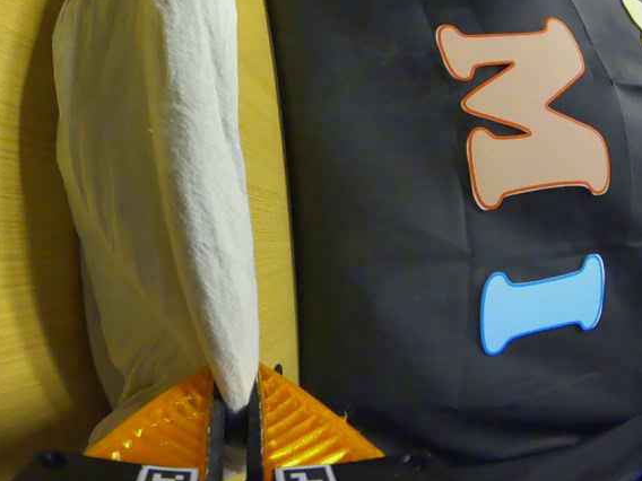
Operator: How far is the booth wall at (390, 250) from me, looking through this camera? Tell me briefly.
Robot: Roughly 648 mm from the viewpoint.
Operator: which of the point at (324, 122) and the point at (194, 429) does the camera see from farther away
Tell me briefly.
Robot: It's the point at (324, 122).
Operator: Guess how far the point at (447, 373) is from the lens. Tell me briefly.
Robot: Its depth is about 633 mm.
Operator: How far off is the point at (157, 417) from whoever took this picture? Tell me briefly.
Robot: Close to 89 mm.
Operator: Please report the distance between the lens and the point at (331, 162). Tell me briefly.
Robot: Estimated at 670 mm.
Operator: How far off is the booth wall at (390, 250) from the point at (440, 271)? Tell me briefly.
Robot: Looks like 103 mm.
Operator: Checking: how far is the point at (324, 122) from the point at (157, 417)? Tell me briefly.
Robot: Close to 670 mm.
